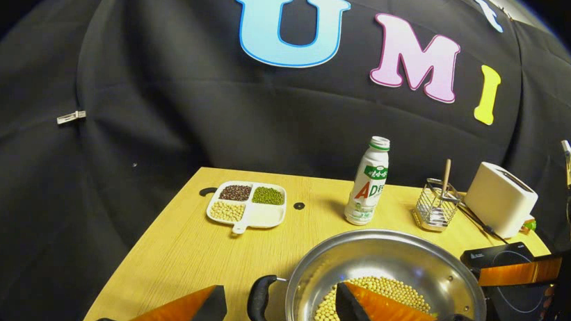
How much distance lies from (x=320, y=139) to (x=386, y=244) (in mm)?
411

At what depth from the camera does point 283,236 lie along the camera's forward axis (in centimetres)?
38.9

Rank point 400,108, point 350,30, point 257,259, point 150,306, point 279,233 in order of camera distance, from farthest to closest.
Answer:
point 400,108
point 350,30
point 279,233
point 257,259
point 150,306

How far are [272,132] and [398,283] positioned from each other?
51.8cm

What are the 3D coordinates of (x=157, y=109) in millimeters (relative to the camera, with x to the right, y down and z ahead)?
(-357, -176, 543)

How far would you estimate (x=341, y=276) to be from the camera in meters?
0.276

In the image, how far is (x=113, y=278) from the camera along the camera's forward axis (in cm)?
21.5

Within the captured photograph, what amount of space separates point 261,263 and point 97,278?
24.47 inches

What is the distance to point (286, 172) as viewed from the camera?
666 millimetres

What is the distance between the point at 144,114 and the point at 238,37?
356mm

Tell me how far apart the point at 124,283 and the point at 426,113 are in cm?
92.8

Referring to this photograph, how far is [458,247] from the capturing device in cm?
35.7

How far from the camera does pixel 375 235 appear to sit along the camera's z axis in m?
0.296

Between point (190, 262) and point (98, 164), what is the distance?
504 mm

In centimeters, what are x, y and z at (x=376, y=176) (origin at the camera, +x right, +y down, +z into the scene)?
(17.3, 3.0, 39.8)

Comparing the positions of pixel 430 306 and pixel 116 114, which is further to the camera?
pixel 116 114

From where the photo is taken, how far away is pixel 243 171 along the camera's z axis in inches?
25.30

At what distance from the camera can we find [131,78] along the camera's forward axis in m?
0.481

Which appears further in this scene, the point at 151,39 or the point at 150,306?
the point at 151,39

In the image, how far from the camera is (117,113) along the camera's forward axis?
1.645 ft

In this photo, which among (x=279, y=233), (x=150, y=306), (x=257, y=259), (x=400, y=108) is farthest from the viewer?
(x=400, y=108)

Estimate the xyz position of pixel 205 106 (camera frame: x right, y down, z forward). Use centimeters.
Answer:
(-21.6, -17.3, 56.9)

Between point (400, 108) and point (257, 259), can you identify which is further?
point (400, 108)
